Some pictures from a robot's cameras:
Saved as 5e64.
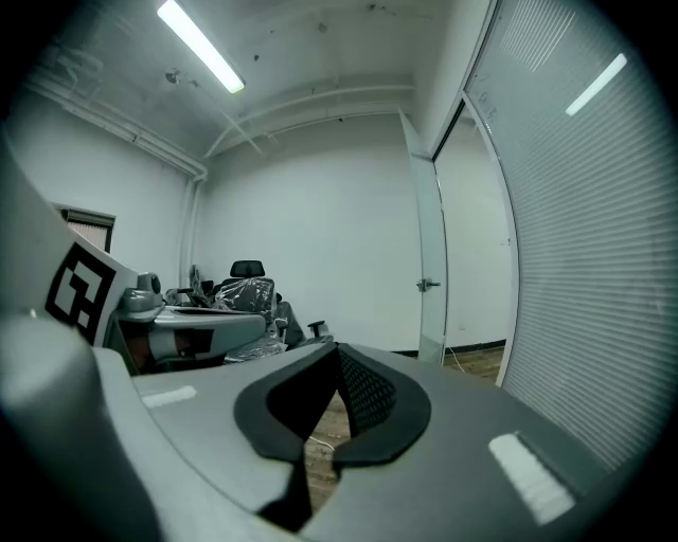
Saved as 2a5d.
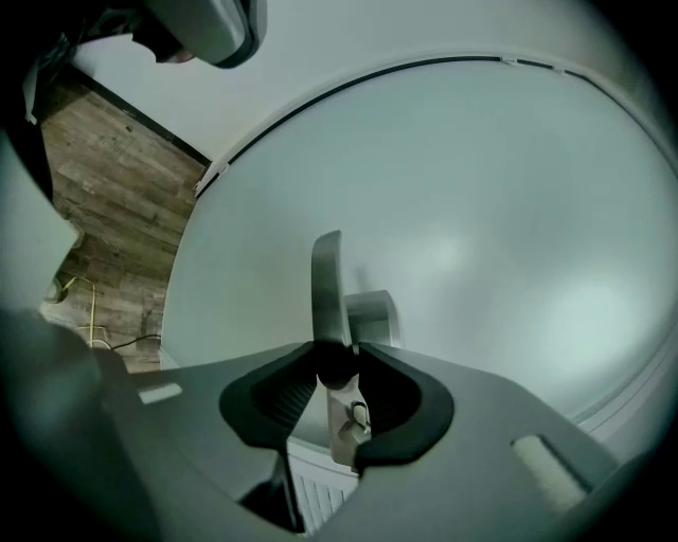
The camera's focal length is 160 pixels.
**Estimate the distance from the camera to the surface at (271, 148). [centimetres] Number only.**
44

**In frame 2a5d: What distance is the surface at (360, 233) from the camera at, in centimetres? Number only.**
21

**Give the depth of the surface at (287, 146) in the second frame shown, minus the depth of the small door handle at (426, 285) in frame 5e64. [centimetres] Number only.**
-43

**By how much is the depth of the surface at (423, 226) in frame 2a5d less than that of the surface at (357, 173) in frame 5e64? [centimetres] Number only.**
173

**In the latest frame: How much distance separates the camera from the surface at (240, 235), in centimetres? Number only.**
36

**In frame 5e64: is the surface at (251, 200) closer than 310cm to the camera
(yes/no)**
yes

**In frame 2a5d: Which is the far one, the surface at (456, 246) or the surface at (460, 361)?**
surface at (456, 246)

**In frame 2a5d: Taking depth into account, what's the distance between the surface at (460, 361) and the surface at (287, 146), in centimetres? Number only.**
58

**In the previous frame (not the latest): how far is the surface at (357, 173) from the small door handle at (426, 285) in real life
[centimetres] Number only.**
174

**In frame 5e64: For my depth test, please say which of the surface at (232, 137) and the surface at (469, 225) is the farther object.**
surface at (232, 137)

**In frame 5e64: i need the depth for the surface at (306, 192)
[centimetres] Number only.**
201

